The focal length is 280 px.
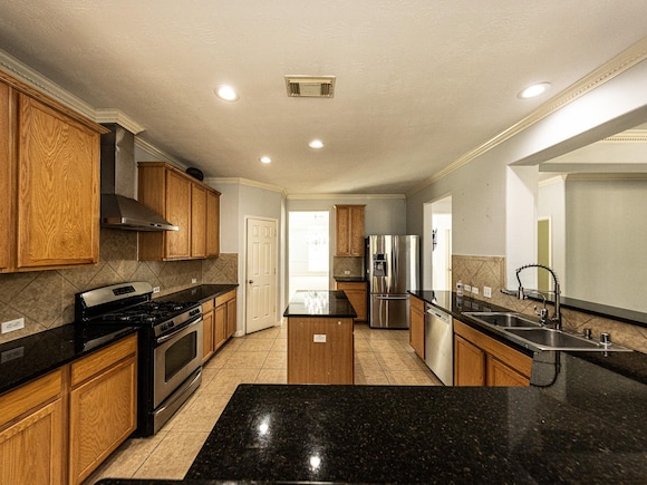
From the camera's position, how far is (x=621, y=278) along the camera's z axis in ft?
12.6

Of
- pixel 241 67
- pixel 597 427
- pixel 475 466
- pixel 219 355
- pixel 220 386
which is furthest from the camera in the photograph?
pixel 219 355

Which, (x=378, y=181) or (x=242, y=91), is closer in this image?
(x=242, y=91)

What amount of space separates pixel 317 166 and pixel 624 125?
9.72ft

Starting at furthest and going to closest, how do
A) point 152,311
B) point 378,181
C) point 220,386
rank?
point 378,181 > point 220,386 > point 152,311

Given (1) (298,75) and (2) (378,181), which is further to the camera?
(2) (378,181)

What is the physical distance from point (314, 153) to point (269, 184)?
1.88m

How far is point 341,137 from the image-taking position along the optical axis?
2961 millimetres

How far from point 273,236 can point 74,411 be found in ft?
13.1

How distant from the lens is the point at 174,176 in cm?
322

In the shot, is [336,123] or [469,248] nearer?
[336,123]

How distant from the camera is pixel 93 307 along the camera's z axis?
7.35ft

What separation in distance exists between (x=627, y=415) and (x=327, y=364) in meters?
2.08

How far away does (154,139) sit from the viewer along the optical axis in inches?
120

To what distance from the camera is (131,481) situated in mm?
583

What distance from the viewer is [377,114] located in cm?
245

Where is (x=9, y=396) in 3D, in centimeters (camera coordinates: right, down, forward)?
(-141, 69, 122)

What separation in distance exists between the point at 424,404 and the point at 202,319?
274cm

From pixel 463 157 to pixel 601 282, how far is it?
8.52 ft

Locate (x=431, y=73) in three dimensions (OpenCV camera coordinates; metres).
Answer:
(0.70, -1.12, 1.88)

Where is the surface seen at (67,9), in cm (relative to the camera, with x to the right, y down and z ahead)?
(-125, -114, 133)

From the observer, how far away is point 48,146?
1.64 m

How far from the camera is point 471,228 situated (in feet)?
11.3
